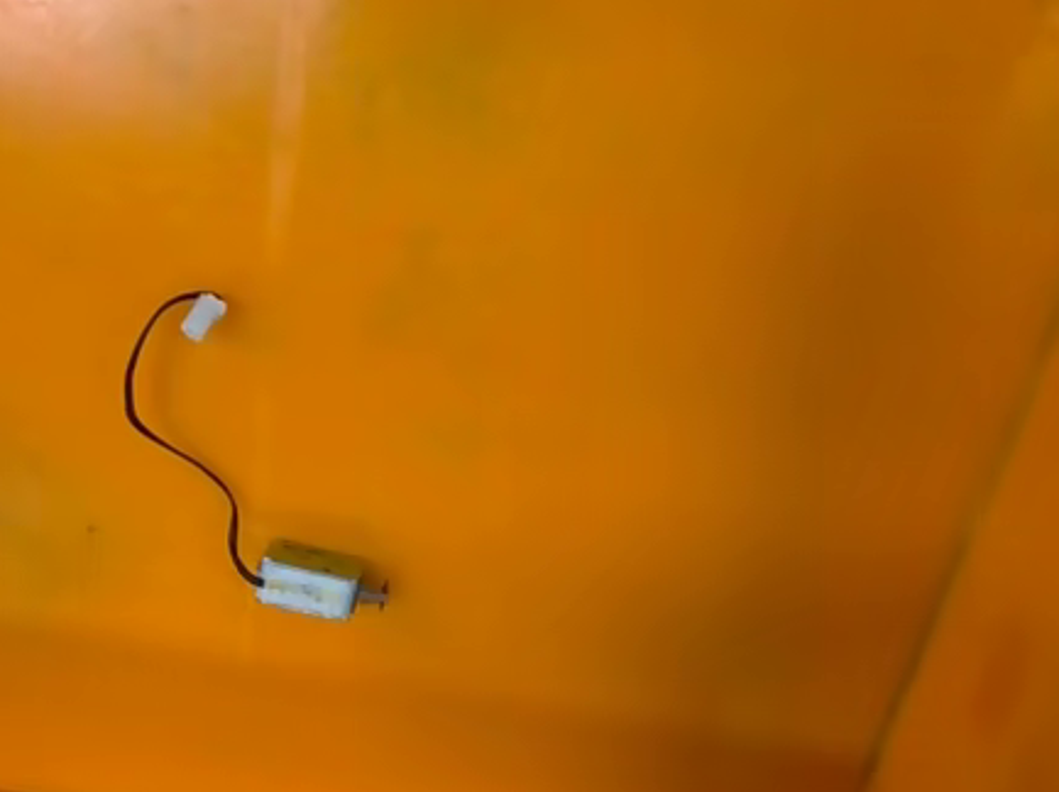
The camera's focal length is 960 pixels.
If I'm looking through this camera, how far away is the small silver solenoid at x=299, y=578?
20.7 cm.
